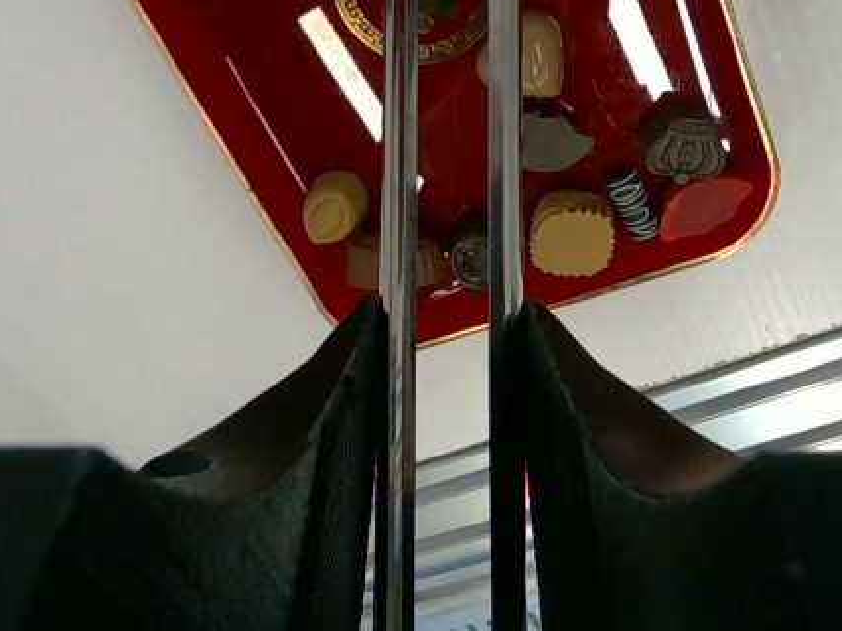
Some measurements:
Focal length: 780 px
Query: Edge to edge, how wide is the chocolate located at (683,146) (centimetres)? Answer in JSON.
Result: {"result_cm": 2.3}
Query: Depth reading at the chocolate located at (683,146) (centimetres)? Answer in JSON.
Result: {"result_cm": 24.3}
